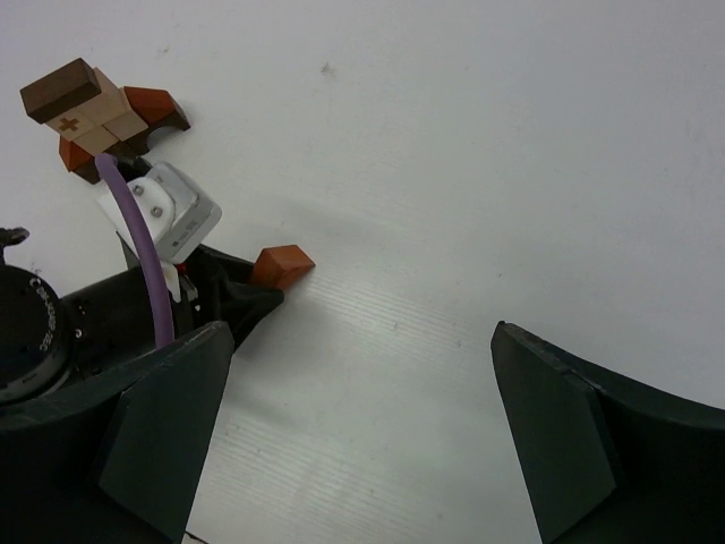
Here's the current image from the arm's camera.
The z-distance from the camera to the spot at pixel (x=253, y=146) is 444 mm.
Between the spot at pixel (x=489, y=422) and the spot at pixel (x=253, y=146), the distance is 333 mm.
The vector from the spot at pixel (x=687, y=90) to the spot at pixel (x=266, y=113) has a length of 393 mm.
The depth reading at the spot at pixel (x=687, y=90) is 397 mm.
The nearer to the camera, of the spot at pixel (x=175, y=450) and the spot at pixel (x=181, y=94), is the spot at pixel (x=175, y=450).
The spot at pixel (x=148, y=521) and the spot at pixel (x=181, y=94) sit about 474 mm from each other.
